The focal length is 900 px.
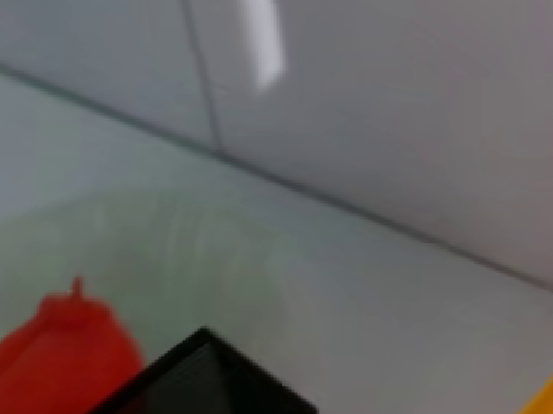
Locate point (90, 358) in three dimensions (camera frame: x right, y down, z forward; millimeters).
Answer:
(-90, 74, 453)

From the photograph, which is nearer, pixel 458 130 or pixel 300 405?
pixel 300 405

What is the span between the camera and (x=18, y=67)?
2.755 ft

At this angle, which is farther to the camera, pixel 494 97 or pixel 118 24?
pixel 118 24

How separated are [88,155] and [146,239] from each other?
0.596ft

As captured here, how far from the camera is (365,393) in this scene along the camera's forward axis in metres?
0.473

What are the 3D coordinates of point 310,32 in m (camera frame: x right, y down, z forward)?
(0.020, -0.104, 0.535)

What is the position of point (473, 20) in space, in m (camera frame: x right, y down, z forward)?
(0.098, -0.093, 0.444)

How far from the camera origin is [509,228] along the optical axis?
0.506 meters

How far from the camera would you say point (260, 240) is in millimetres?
513

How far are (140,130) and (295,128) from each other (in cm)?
17.6

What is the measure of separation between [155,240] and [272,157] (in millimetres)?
120

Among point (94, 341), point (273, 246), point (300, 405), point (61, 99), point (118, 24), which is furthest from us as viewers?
point (61, 99)

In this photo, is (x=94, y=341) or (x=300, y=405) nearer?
(x=300, y=405)

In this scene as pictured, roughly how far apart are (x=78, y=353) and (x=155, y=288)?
10.0 cm

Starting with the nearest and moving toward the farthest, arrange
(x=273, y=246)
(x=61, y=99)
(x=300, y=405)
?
(x=300, y=405), (x=273, y=246), (x=61, y=99)

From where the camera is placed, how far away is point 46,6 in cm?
74.4

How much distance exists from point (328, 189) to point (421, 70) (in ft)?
0.469

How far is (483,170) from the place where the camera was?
0.495 m

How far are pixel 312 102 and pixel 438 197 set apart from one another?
0.336 ft

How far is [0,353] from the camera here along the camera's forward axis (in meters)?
0.471

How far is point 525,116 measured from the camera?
0.453 m

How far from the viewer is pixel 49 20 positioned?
2.469ft
